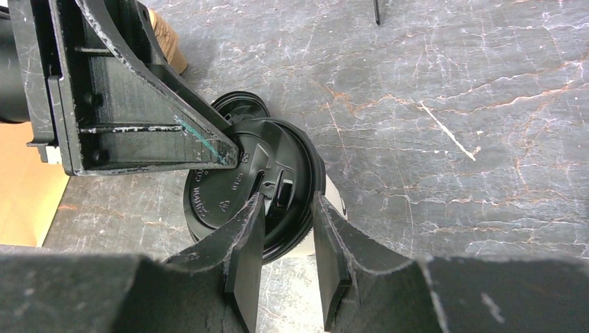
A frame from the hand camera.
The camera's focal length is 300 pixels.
Question: Depth reading at the spot at (246, 148)? Answer in a sentence.
Answer: The estimated depth of the spot at (246, 148) from the camera is 17.8cm.

Question: Of the spot at (226, 42) and the spot at (56, 82), which sits deeper in the scene? Answer in a sentence.
Answer: From the camera's viewpoint, the farther of the spot at (226, 42) and the spot at (56, 82) is the spot at (226, 42).

Question: Give me the range from the camera to the spot at (576, 122). Answer in a sentence.
Answer: From the lens, the spot at (576, 122) is about 21.1cm away.

